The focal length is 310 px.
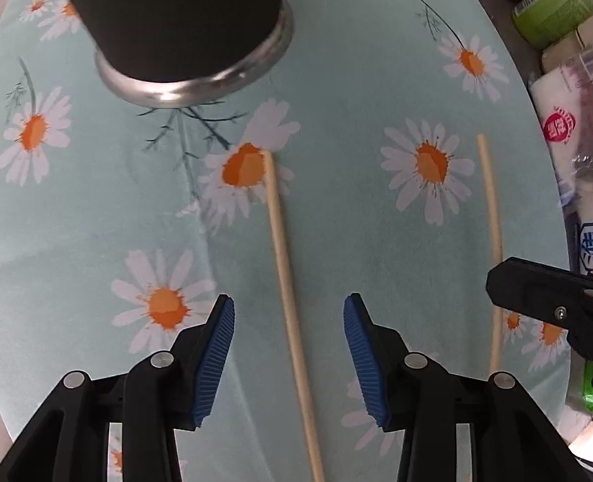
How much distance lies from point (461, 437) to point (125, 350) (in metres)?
0.208

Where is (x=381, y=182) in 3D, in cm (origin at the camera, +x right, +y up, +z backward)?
(4.3, 2.9, -14.9)

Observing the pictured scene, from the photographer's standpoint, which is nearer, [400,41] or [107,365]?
[107,365]

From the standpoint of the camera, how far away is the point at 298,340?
13.7 centimetres

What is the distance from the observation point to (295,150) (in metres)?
0.143

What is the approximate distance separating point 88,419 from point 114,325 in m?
0.081

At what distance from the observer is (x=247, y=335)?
13.6 centimetres

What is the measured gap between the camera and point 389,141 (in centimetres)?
15.1

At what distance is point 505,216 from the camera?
0.160 metres

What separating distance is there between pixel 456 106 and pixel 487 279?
0.363 ft

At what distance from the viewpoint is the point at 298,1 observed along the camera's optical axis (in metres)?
0.149

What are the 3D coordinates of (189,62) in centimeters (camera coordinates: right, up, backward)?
(-4.8, 7.9, -11.5)

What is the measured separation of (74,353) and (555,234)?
1.034ft

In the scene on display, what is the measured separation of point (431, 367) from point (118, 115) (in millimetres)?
173

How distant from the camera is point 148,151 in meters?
0.133

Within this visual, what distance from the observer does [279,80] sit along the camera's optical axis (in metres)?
0.144

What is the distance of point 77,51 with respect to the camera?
0.127 meters

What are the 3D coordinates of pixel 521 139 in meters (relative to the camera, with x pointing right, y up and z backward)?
(0.159, 0.069, -0.166)

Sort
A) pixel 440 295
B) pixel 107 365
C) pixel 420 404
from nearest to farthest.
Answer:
pixel 420 404 < pixel 107 365 < pixel 440 295

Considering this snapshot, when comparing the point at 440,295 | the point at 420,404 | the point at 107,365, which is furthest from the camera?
the point at 440,295

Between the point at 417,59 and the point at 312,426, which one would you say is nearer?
the point at 312,426

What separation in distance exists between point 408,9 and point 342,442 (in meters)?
0.276

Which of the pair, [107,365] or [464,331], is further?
[464,331]
